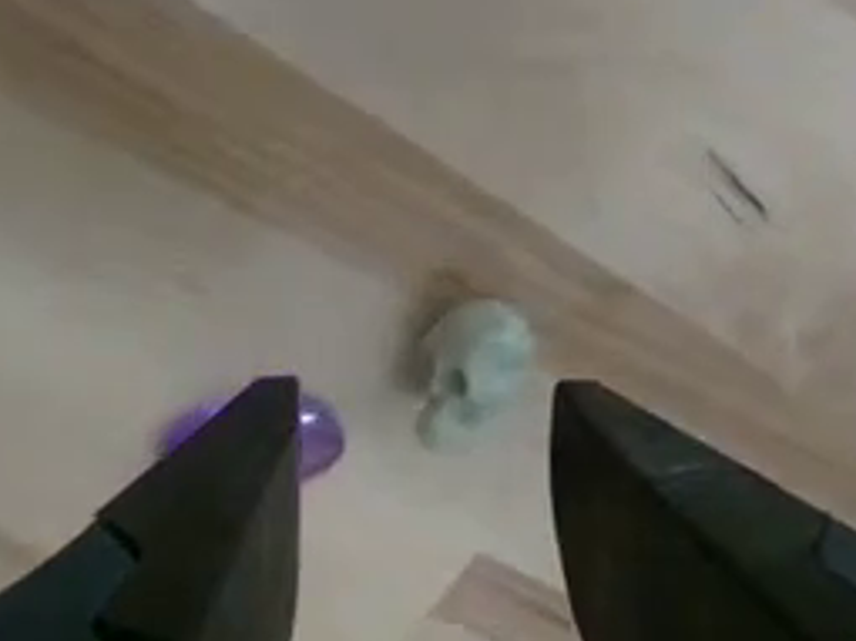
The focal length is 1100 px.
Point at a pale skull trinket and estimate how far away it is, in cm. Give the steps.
Position in the image: (474, 370)
Edge pixels: (423, 370), (527, 375)
Size in the image = √((527 - 423)² + (375 - 370)²) = 104 px
Actual size ≈ 1.4 cm
Depth = focal length · actual size / size in the image = 1100 · 1.4 / 104 = 14.8 cm
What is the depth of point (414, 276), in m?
0.139
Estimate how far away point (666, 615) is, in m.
0.080
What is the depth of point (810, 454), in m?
0.159
